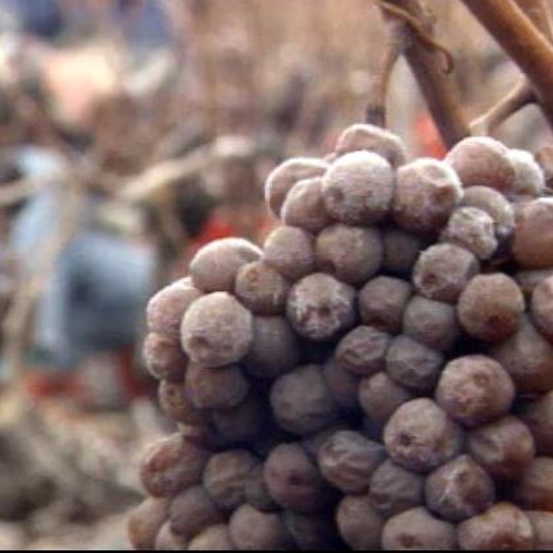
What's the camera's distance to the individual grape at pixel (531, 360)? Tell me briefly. The camera is separated from the individual grape at pixel (531, 360) by 13.9 inches.
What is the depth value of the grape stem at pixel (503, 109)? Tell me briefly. The camera is separated from the grape stem at pixel (503, 109) by 15.9 inches.
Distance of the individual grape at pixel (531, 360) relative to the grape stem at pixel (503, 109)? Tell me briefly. The grape stem at pixel (503, 109) and the individual grape at pixel (531, 360) are 2.8 inches apart.
